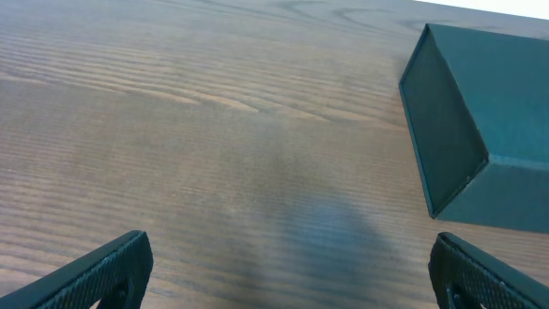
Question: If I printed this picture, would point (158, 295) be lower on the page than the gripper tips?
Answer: yes

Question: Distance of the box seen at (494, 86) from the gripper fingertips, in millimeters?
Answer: approx 237 mm

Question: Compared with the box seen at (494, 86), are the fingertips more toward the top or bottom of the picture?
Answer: bottom

